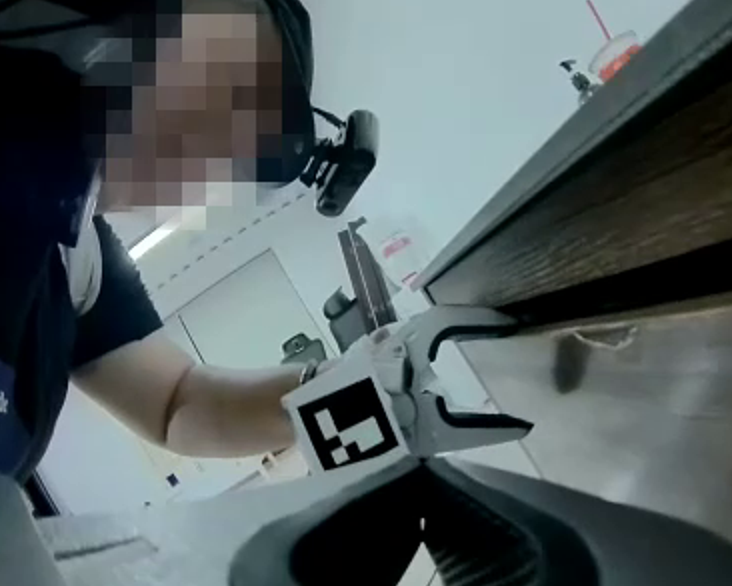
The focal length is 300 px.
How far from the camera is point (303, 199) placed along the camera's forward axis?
4136 mm

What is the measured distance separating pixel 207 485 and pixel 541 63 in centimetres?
537.8

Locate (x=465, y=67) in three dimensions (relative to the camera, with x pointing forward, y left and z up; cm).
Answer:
(73.2, -25.8, 65.9)

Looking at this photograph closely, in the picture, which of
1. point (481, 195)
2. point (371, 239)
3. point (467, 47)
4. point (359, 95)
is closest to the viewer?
point (467, 47)

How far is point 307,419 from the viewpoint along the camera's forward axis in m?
0.186

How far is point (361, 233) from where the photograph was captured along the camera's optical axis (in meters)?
1.827

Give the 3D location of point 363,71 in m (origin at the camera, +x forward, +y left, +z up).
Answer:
(1.270, 0.048, 1.044)

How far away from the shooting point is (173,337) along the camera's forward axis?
409.8 centimetres

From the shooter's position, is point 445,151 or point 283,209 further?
point 283,209

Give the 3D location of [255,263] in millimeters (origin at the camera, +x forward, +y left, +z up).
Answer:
(4140, 1524, 413)

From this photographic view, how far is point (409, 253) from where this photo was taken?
1727mm

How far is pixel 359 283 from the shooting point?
9.058 ft

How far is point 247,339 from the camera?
4.047 metres

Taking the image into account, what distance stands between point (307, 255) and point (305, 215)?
0.558 m

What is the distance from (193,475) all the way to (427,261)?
455.9 cm

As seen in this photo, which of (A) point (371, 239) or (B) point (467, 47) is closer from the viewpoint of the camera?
(B) point (467, 47)

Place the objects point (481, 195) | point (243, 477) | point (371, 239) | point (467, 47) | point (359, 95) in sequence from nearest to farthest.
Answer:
point (467, 47) < point (481, 195) < point (359, 95) < point (371, 239) < point (243, 477)

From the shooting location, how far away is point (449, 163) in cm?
110.0

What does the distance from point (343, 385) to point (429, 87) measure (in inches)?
43.19

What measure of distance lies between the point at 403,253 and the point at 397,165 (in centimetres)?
49.0

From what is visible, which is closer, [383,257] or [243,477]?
[383,257]

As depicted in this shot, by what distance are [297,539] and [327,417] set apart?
0.418 feet

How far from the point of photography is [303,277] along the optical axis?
4.039 metres
